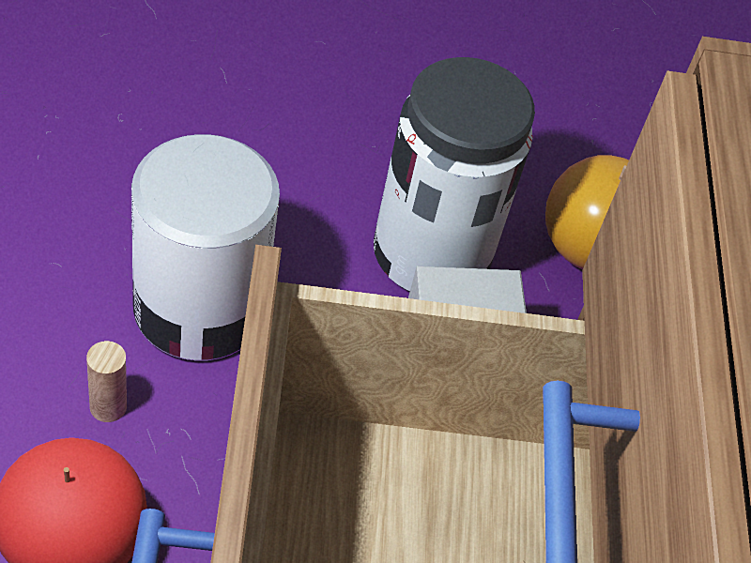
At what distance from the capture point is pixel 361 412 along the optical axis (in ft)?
2.395

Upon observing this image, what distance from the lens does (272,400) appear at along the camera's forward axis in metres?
0.616

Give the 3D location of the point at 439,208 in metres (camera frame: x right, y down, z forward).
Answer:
(0.034, -0.039, 0.736)

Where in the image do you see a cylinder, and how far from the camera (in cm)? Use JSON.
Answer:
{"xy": [107, 381], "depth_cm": 69.6}

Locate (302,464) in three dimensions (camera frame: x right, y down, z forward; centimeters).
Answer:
(-3.8, 9.5, 71.8)

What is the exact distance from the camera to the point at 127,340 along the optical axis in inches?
29.94

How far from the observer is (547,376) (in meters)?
0.692

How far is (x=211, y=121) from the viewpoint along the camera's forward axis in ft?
2.836

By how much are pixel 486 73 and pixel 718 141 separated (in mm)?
246

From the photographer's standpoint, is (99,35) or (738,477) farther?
(99,35)

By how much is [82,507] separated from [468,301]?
232 mm

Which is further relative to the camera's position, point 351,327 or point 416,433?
point 416,433

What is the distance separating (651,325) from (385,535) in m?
0.241

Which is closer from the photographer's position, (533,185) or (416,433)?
(416,433)

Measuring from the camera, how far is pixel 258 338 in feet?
1.984

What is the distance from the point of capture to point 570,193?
795 millimetres

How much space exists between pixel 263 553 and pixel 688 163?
0.306 m

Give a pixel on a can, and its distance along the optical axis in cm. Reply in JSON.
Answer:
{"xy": [198, 242], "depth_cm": 67.2}

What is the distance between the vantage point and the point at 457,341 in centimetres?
67.2
